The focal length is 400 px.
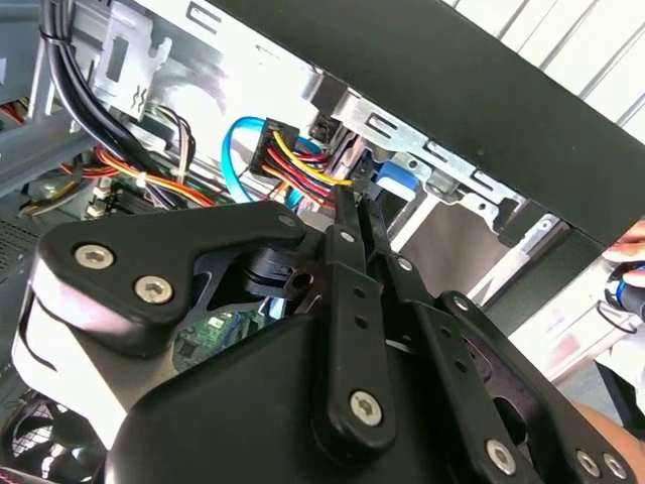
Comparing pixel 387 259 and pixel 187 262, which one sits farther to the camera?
pixel 387 259

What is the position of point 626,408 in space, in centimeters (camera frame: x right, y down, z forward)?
(55.7, 30.9, 72.2)

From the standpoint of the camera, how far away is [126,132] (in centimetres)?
22.3

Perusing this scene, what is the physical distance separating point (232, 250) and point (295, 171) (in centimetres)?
9.7

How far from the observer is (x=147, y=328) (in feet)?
0.218

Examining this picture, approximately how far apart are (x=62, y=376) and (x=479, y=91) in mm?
137

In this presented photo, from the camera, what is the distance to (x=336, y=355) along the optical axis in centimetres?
7.3

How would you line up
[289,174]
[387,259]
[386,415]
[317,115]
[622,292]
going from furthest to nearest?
1. [622,292]
2. [317,115]
3. [289,174]
4. [387,259]
5. [386,415]

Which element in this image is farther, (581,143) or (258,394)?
(581,143)

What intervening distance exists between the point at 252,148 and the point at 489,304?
22.1 centimetres

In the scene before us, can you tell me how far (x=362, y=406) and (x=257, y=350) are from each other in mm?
22

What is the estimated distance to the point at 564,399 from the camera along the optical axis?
95 millimetres

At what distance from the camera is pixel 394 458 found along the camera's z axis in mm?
67

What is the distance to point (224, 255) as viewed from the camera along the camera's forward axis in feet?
0.309

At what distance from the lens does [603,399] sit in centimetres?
101.2

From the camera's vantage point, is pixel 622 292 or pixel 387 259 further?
pixel 622 292

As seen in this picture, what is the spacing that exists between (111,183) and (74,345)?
0.980 feet

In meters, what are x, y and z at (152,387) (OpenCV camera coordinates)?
(-0.028, 0.025, 0.067)

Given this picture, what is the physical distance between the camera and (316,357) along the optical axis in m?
0.079

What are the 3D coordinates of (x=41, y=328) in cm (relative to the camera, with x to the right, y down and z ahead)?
(-5.2, 1.6, 7.3)

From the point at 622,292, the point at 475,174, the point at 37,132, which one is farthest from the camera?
the point at 622,292

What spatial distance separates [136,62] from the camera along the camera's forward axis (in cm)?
23.9

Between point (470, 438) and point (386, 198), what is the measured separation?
120mm
